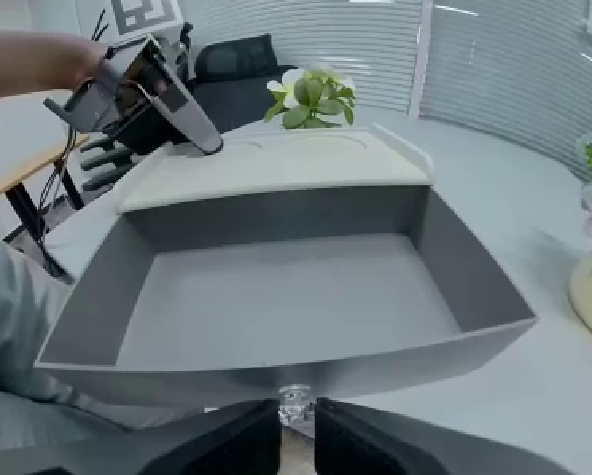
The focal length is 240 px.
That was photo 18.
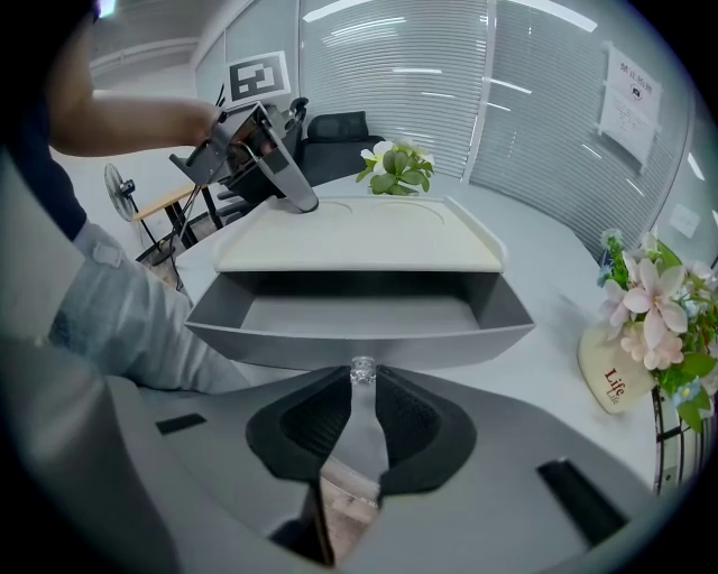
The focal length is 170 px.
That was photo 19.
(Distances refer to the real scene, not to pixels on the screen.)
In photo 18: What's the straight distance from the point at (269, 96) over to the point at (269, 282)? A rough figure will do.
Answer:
about 939 millimeters
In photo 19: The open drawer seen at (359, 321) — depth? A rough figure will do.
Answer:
about 158 millimeters
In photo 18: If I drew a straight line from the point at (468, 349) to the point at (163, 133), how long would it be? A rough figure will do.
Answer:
about 330 millimeters
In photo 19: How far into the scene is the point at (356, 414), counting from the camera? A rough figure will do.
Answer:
about 106 millimeters
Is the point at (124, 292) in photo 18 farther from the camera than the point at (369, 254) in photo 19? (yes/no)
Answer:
yes
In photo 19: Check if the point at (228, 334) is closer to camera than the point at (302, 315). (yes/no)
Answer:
yes
